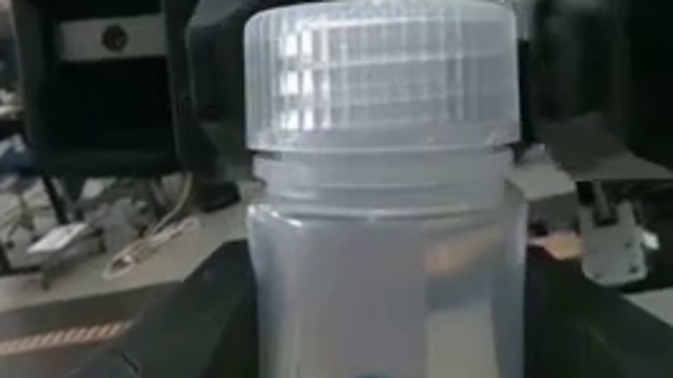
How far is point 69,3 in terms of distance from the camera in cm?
17.2

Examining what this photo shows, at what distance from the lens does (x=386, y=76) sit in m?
0.086

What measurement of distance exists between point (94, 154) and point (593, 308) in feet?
0.411

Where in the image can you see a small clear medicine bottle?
(384,311)

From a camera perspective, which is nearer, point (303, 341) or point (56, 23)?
point (303, 341)

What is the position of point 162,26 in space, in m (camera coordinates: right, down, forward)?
(-0.038, -0.036, 0.177)

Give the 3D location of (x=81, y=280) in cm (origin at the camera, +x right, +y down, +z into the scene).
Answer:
(-127.1, 45.5, 406.0)

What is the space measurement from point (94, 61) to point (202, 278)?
9.8cm

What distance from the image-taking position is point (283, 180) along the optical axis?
0.301 feet

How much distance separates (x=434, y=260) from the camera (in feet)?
0.289

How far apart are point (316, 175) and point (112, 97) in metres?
0.102

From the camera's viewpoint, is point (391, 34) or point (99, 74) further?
point (99, 74)

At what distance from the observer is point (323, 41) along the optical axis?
3.45 inches

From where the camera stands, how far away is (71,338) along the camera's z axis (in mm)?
3372

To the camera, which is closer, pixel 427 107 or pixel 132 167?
pixel 427 107

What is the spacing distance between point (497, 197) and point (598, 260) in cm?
68.6

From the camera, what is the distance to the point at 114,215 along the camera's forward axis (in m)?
4.627

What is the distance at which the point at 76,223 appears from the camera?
4564 millimetres
